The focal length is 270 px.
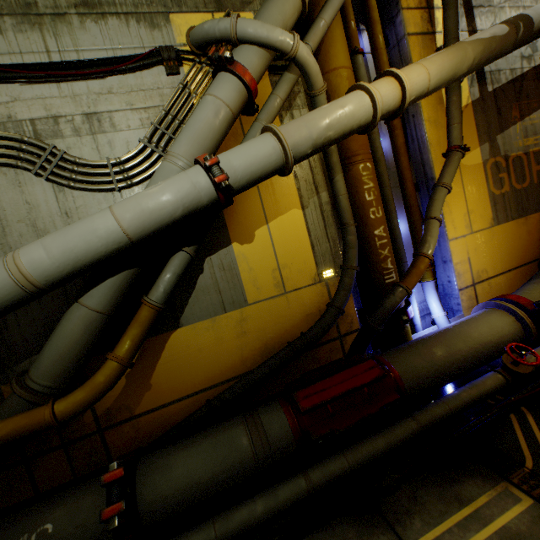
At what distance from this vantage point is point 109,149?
3.77 meters

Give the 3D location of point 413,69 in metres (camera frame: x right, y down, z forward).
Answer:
(1.98, -2.78, 3.75)

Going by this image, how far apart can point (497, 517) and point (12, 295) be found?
15.8ft

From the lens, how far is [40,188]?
3.55m

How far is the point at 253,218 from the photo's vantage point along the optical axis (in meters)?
4.36

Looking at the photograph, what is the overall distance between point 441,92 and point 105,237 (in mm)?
6592

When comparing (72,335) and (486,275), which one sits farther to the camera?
(486,275)

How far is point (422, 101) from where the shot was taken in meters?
5.27

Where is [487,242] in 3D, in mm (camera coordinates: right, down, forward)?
(4668, -589, 5801)

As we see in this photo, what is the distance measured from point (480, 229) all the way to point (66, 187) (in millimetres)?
7525

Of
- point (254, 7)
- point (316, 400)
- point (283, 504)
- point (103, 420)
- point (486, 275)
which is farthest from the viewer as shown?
point (486, 275)

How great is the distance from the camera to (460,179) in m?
5.56

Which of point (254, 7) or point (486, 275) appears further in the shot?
point (486, 275)

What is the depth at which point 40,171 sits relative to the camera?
3.48 metres

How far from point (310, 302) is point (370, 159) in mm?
2692

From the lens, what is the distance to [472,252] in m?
5.68

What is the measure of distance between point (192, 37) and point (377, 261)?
437cm

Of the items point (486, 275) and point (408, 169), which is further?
point (486, 275)

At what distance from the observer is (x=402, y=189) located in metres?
5.37

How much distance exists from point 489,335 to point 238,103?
5036mm

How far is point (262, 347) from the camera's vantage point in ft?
14.5

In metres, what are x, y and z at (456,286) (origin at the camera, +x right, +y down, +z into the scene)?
(3.86, 0.34, 5.60)

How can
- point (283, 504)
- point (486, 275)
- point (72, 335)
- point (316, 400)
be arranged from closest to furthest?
point (283, 504)
point (72, 335)
point (316, 400)
point (486, 275)
